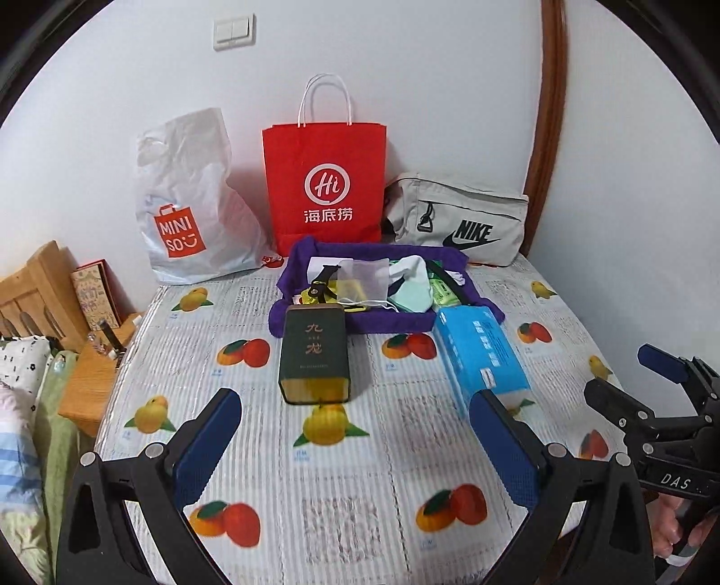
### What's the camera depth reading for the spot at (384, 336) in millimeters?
Approximately 416 millimetres

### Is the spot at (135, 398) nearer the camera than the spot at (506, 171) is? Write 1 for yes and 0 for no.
1

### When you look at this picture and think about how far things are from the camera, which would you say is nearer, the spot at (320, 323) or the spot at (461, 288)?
The spot at (320, 323)

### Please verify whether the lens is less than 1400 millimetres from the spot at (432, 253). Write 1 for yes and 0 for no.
1

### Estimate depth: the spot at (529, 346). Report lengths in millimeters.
Approximately 406 millimetres

